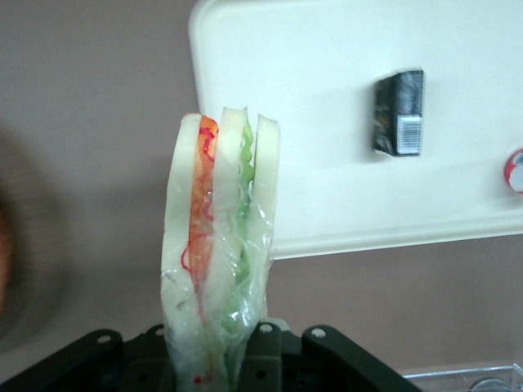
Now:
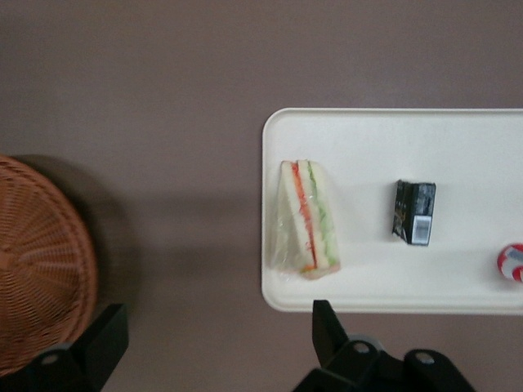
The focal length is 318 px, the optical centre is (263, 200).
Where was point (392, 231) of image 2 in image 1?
[373, 147]
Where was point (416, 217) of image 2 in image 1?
[401, 118]
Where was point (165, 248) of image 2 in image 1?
[95, 203]
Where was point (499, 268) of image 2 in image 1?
[507, 180]
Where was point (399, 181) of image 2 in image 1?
[377, 81]
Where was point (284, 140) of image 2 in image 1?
[224, 43]
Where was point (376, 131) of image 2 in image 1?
[341, 18]
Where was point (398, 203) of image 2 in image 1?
[378, 108]
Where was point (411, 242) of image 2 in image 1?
[397, 153]
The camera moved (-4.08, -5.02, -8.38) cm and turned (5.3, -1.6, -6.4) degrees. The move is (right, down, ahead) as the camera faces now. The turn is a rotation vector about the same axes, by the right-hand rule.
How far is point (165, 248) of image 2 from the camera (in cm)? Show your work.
Match in image 1: (95, 203)
Lens distortion: small
With the camera's turn undone = (95, 203) rotated by (-5.3, 1.6, 6.4) degrees = (105, 214)
Parallax in x = 105 - 165 = -60 px
Pixels from centre = 105 - 263 = -158 px
Depth = (focal length × move right - pixels from centre × move ahead) / parallax = (318 × (-4.08) - (-158) × (-8.38)) / (-60) = (-1297.44 - 1324.04) / (-60) = -2621.48 / (-60) = 43.7 cm
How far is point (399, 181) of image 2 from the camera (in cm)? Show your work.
Match in image 1: (377, 81)
Lens distortion: small
With the camera's turn undone = (377, 81) rotated by (-5.3, 1.6, 6.4) degrees = (395, 126)
Parallax in y = 126 - 181 = -55 px
Pixels from centre = 126 - 200 = -74 px
Depth = (focal length × move down - pixels from centre × move ahead) / parallax = (318 × (-5.02) - (-74) × (-8.38)) / (-55) = (-1596.36 - 620.12) / (-55) = -2216.48 / (-55) = 40.3 cm
